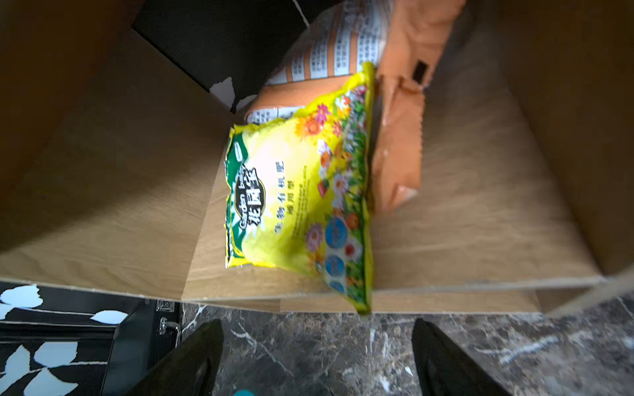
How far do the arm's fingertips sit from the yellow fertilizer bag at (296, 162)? approximately 8.7 centimeters
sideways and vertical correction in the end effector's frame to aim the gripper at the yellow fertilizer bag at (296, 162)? 1.2 centimeters left / 4.7 centimeters up
